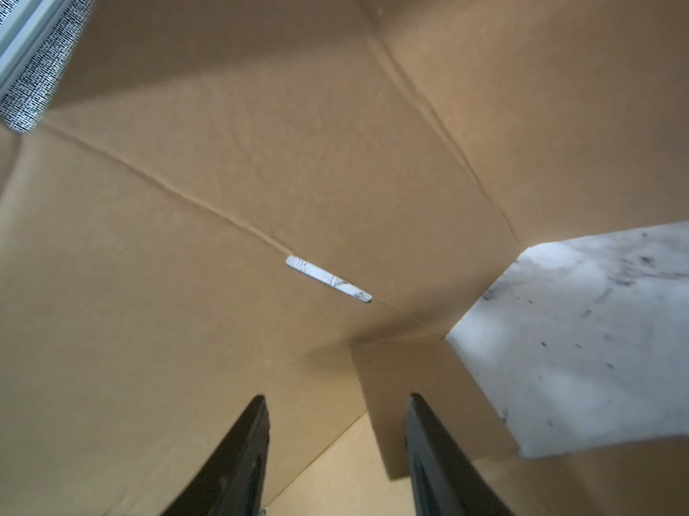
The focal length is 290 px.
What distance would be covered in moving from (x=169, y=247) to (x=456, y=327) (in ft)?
0.409

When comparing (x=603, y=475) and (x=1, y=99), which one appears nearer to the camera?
(x=603, y=475)

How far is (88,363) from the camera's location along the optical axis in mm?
76

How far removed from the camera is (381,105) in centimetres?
6.6

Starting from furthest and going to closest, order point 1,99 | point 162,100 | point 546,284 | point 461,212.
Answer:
point 1,99, point 546,284, point 461,212, point 162,100

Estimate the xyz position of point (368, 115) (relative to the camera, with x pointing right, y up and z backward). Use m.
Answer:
(0.006, 0.031, -0.066)

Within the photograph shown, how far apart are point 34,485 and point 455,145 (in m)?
0.165

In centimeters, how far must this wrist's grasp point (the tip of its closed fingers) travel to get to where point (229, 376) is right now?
3.7

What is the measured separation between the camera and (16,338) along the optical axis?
6.5 cm

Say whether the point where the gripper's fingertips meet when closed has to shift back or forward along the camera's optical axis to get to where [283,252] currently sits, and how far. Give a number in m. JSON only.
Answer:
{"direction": "back", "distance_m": 0.017}

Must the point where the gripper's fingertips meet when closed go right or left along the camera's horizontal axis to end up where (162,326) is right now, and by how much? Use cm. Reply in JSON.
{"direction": "left", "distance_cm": 4.6}

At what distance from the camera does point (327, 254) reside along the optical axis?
0.086 metres

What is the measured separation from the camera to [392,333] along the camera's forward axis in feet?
0.407

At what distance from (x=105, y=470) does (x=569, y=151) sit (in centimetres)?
17.9

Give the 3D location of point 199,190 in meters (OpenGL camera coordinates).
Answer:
(-0.032, 0.014, -0.062)

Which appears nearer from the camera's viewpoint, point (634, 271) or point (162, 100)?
point (162, 100)

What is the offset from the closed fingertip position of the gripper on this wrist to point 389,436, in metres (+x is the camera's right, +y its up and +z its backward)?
(0.018, -0.008, -0.001)

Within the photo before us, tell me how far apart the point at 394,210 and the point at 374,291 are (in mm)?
31

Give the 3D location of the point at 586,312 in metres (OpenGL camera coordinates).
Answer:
(0.088, -0.018, -0.108)

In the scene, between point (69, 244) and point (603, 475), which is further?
point (603, 475)

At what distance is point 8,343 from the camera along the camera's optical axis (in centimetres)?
6.5

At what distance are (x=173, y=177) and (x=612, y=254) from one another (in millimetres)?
144

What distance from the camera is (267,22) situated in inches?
1.99

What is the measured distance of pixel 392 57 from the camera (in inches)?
2.41

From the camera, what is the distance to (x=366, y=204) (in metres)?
0.081

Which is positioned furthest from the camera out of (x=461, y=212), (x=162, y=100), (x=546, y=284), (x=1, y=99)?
(x=1, y=99)
